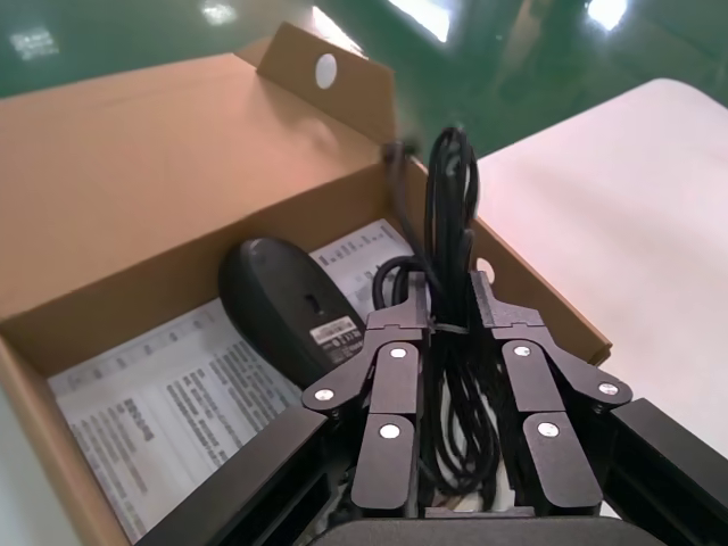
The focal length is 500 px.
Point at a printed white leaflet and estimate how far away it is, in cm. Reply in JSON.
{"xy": [158, 411], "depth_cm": 24.6}
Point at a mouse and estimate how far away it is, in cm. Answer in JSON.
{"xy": [279, 302], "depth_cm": 24.8}
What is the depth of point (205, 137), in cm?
30.4
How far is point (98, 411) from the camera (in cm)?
24.1
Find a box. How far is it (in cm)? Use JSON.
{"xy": [125, 171], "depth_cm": 27.5}
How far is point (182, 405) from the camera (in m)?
0.249
